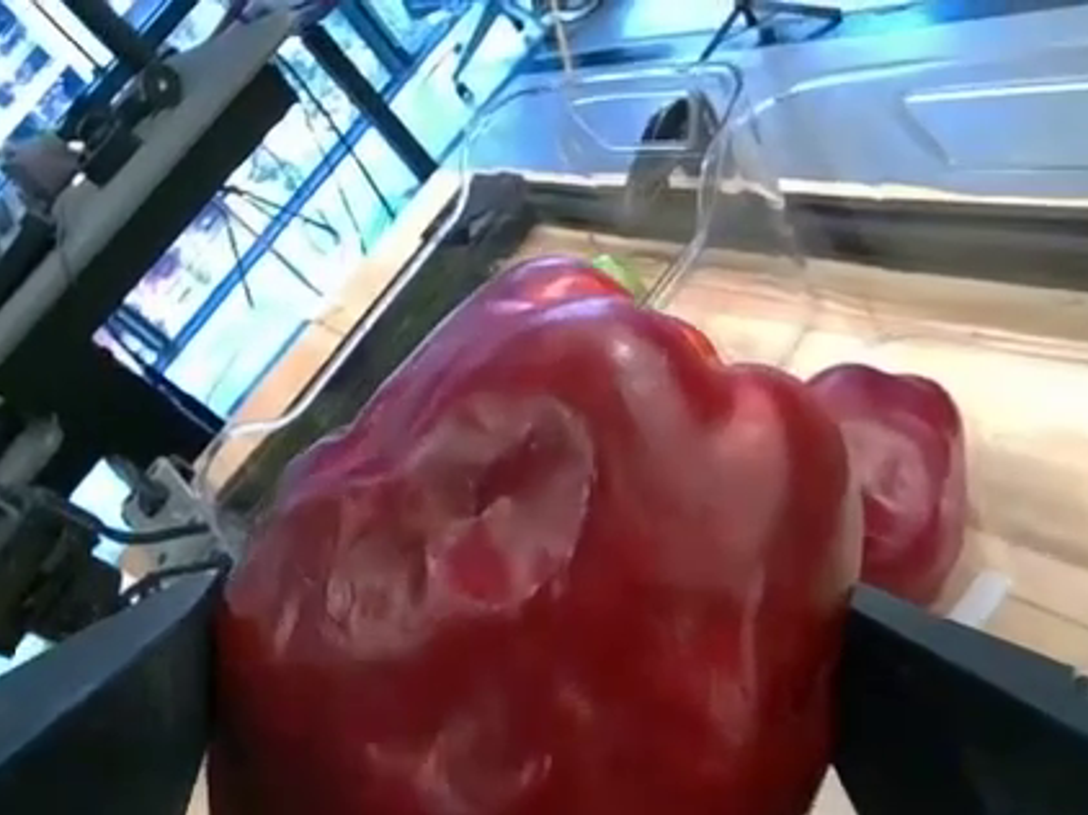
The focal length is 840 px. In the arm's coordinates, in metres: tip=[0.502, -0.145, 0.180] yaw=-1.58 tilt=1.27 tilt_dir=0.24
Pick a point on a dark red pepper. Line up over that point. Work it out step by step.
Dark red pepper: pixel (558, 594)
Spot straight below the gripper: (527, 609)
Gap right in the picture ≈ 0.015 m
Gap up in the picture ≈ -0.017 m
Picture right, in the arm's axes = (cos(yaw), sin(yaw)) = (cos(-1.58), sin(-1.58)) = (-0.009, -1.000)
Picture up, in the arm's axes = (-sin(yaw), cos(yaw)) = (1.000, -0.009)
Move = gap right · picture right + gap up · picture up = 0.015 · (-0.009, -1.000) + (-0.017) · (1.000, -0.009) = (-0.017, -0.015) m
Goal = tip + move = (0.502, -0.145) + (-0.017, -0.015) = (0.485, -0.160) m
Distance to move = √((-0.017)² + (-0.015)²) = 0.023 m
Lined up to begin with (within 0.02 m)? 0.023 ≥ 0.02, so no
